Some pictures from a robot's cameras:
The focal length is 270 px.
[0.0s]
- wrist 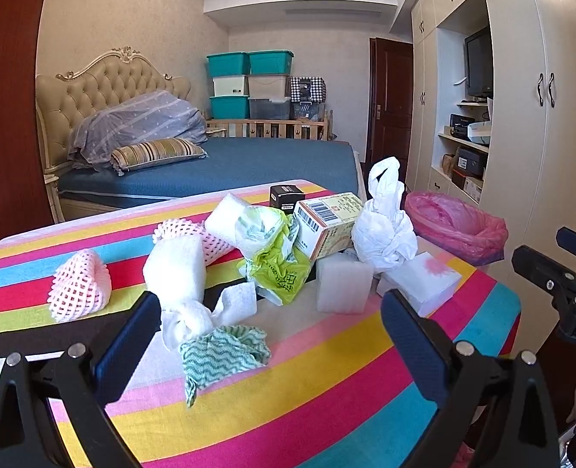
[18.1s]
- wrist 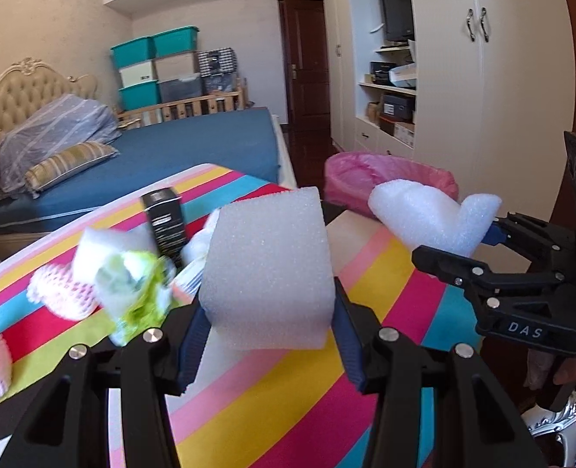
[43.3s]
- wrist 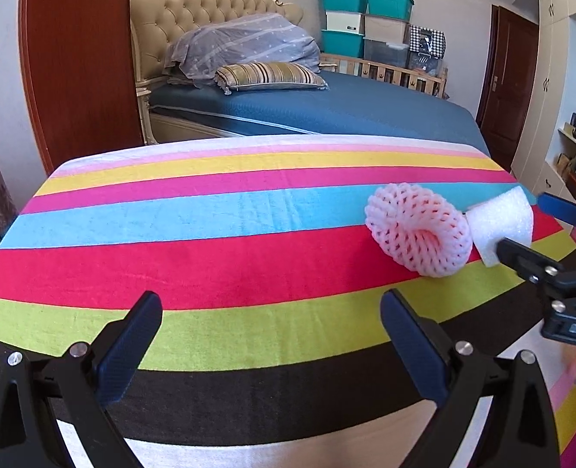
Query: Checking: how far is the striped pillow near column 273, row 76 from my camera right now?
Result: about 1.172 m
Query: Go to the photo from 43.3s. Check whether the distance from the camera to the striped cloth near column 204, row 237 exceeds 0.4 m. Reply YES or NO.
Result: NO
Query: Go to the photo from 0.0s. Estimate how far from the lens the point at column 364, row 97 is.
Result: about 3.708 m
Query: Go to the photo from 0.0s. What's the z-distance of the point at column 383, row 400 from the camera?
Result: about 0.182 m
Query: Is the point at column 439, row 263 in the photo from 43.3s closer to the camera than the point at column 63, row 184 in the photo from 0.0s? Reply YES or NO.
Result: YES
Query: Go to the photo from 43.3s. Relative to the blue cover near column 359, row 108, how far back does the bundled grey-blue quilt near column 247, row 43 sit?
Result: about 0.347 m
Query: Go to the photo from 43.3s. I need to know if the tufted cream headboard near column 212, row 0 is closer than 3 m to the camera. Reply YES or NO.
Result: YES
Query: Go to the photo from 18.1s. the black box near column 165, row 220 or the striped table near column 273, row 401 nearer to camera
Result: the striped table
